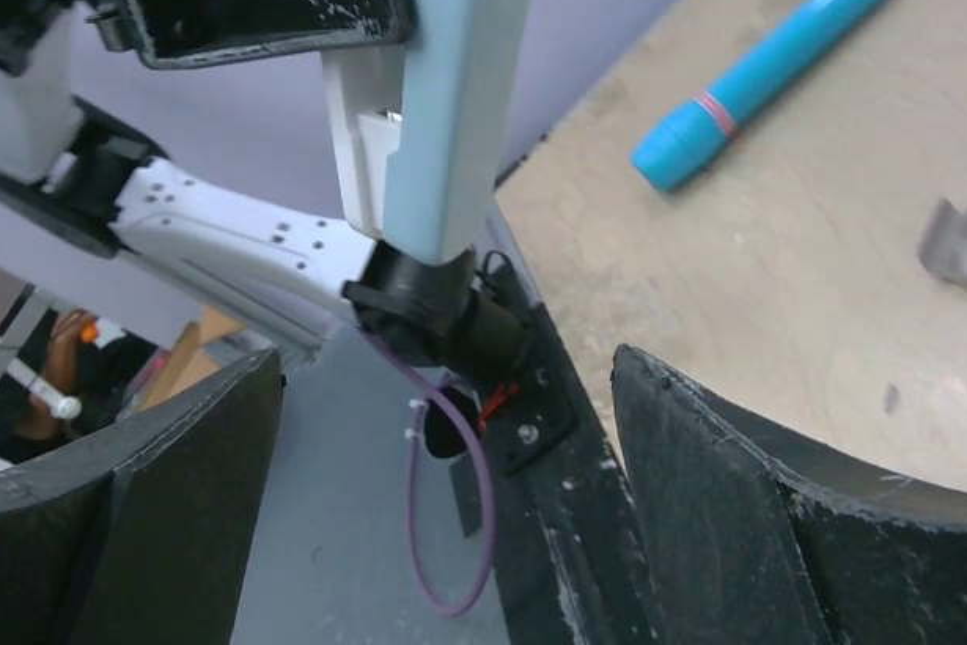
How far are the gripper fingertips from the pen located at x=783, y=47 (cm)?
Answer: 42.3
